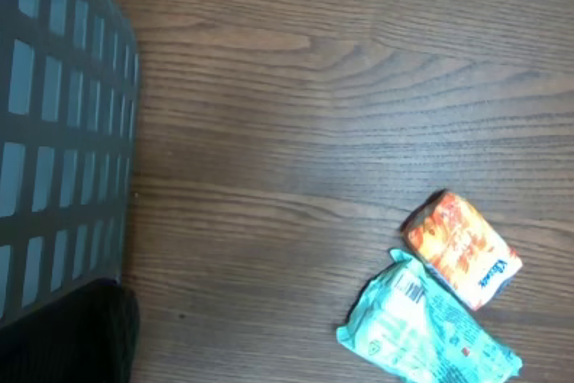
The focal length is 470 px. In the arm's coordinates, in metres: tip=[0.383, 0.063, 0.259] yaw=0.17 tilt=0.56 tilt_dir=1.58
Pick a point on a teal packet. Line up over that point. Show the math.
Teal packet: pixel (413, 331)
Where the gripper would land: (318, 220)
Error right in the image ≈ 0.069 m
Error up in the image ≈ -0.078 m
Image right, in the arm's axes = (cos(yaw), sin(yaw)) = (cos(0.17), sin(0.17)) = (0.986, 0.169)
Image up, in the arm's axes = (-sin(yaw), cos(yaw)) = (-0.169, 0.986)
Move = error right · image right + error up · image up = 0.069 · (0.986, 0.169) + (-0.078) · (-0.169, 0.986) = (0.081, -0.065) m
Goal = tip + move = (0.383, 0.063) + (0.081, -0.065) = (0.464, -0.002) m
Length of the move = √(0.081² + (-0.065)²) = 0.104 m
Already lined up (within 0.02 m)? 0.104 ≥ 0.02, so no
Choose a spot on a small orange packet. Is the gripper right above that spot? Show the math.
Small orange packet: pixel (451, 237)
Where the gripper would land: (318, 220)
Error right in the image ≈ 0.095 m
Error up in the image ≈ -0.010 m
Image right, in the arm's axes = (cos(yaw), sin(yaw)) = (cos(0.17), sin(0.17)) = (0.986, 0.169)
Image up, in the arm's axes = (-sin(yaw), cos(yaw)) = (-0.169, 0.986)
Move = error right · image right + error up · image up = 0.095 · (0.986, 0.169) + (-0.010) · (-0.169, 0.986) = (0.095, 0.006) m
Goal = tip + move = (0.383, 0.063) + (0.095, 0.006) = (0.478, 0.069) m
Length of the move = √(0.095² + 0.006²) = 0.095 m
Lined up (within 0.02 m)? 0.095 ≥ 0.02, so no
